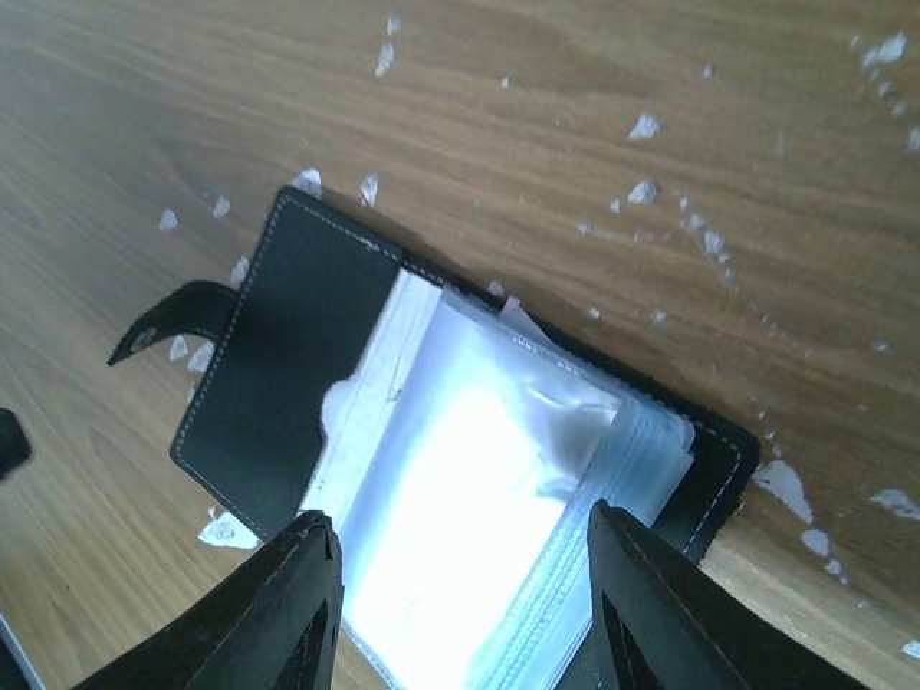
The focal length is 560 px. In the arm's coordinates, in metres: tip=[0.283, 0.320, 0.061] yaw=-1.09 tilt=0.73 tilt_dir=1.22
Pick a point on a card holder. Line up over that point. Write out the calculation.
Card holder: pixel (298, 329)
Where the gripper would land: (540, 504)
Gap right in the image ~ -0.086 m
Gap up in the image ~ 0.044 m
Image right, in the arm's axes = (cos(yaw), sin(yaw)) = (cos(-1.09), sin(-1.09)) = (0.462, -0.887)
Image up, in the arm's axes = (-sin(yaw), cos(yaw)) = (0.887, 0.462)
Move = gap right * image right + gap up * image up = -0.086 * (0.462, -0.887) + 0.044 * (0.887, 0.462) = (-0.001, 0.097) m
Target = tip + move = (0.283, 0.320) + (-0.001, 0.097) = (0.282, 0.417) m
Length of the move = sqrt((-0.001)**2 + 0.097**2) = 0.097 m
Lined up already (within 0.02 m)? 0.097 >= 0.02, so no
